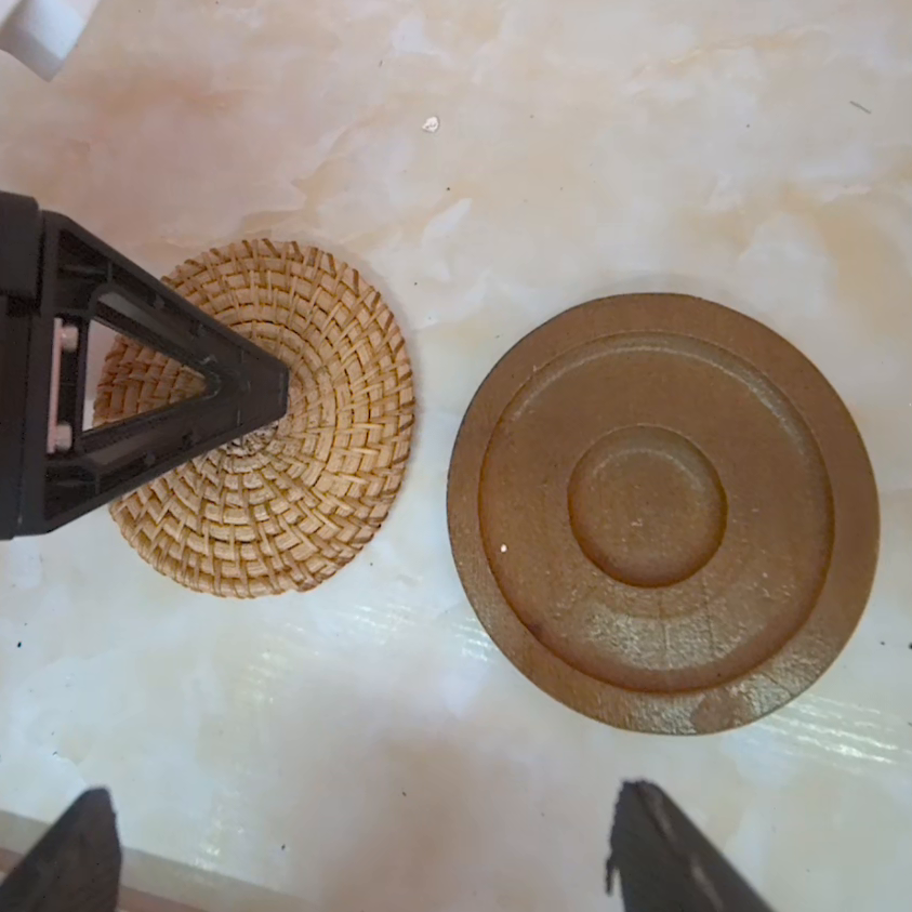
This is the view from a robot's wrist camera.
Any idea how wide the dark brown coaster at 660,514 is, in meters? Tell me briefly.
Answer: 0.108 meters, roughly.
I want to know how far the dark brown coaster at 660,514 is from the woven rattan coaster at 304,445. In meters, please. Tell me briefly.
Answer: ~0.103 meters
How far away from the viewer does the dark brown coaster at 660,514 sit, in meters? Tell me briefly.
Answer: That's 0.198 meters.
